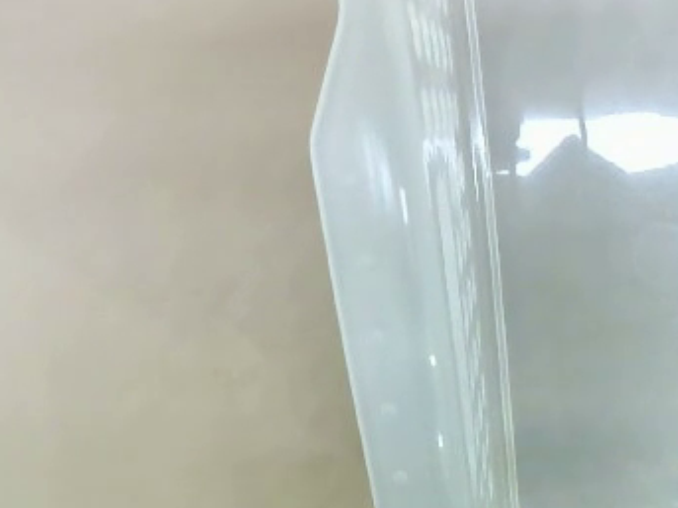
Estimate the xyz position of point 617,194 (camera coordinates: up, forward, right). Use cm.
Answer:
(1.4, 14.9, 6.1)

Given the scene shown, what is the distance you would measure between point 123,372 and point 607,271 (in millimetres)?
126

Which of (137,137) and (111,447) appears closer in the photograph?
(137,137)

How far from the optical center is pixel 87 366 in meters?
0.188

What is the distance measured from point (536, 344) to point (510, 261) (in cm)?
2.1

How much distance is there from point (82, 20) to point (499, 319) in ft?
0.411

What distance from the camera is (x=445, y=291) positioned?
9.1 cm

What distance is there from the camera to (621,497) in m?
0.166

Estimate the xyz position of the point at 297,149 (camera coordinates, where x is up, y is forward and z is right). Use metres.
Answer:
(0.024, 0.162, -0.010)

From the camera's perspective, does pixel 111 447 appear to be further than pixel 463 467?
Yes

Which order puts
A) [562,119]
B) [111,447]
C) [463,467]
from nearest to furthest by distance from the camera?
[463,467] → [562,119] → [111,447]

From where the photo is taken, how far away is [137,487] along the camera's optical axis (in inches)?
7.64

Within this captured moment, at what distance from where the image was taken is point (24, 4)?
167 mm

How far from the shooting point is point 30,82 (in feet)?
0.563

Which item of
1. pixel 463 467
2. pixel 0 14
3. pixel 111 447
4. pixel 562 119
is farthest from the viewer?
pixel 111 447

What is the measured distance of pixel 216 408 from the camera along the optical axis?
182mm

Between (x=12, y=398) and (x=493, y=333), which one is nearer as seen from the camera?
(x=493, y=333)

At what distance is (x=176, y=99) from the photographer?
0.165 m

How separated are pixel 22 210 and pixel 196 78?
0.200 feet

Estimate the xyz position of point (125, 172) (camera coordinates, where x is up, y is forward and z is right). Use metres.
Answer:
(0.021, 0.172, -0.053)

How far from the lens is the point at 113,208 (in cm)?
17.5

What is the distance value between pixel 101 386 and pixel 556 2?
149 millimetres

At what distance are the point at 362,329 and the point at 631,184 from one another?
0.093 m
